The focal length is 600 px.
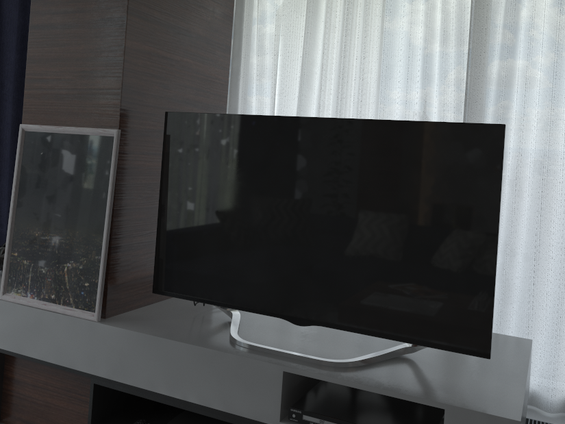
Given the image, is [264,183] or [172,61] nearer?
[264,183]

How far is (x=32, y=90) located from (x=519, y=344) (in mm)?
2140

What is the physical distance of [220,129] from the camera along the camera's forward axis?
2206 mm

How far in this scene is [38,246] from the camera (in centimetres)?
236

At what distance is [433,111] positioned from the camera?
324 centimetres

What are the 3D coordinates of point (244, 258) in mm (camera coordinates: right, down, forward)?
(-138, 165, 2194)

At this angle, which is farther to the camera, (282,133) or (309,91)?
(309,91)

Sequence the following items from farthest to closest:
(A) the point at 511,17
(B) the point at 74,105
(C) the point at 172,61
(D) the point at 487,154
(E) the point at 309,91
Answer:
1. (E) the point at 309,91
2. (A) the point at 511,17
3. (C) the point at 172,61
4. (B) the point at 74,105
5. (D) the point at 487,154

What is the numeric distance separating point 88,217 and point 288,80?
5.57 feet

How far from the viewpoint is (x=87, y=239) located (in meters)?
2.26

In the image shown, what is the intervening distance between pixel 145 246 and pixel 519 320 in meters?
1.88

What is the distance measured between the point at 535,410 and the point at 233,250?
6.07 ft

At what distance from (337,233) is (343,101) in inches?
60.0

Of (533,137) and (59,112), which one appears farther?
(533,137)

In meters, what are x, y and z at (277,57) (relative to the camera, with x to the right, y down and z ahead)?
(-0.03, -0.93, 3.56)

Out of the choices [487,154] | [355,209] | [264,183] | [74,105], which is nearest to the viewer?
[487,154]

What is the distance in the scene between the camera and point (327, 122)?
2.04 meters

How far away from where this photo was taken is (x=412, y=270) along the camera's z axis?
195 cm

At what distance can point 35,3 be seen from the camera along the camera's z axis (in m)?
2.35

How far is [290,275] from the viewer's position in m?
2.12

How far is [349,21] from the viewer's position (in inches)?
132

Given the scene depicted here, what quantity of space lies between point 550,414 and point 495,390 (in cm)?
144

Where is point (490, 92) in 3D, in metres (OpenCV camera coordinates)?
(1.07, -0.62, 3.11)
